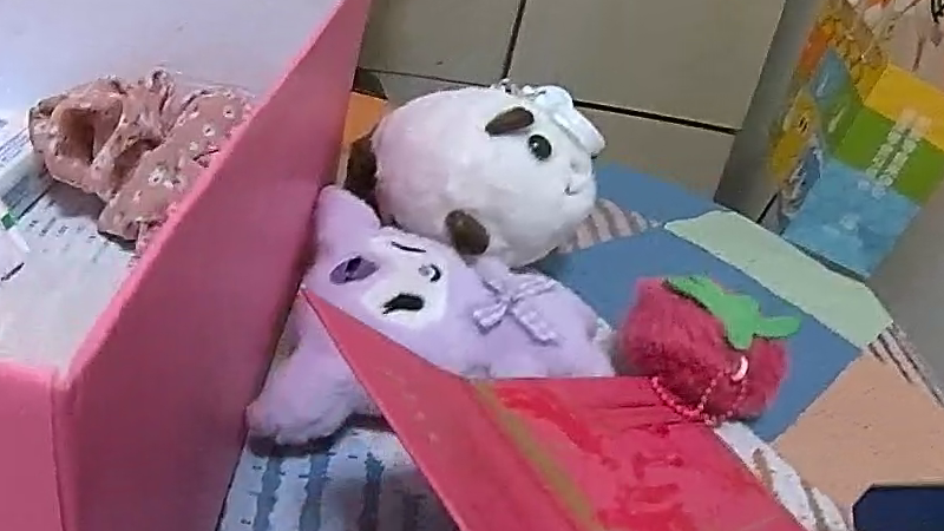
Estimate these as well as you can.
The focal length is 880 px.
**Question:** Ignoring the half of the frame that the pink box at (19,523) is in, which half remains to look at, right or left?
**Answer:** Right

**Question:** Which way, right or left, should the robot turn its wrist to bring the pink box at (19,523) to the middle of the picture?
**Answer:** Left

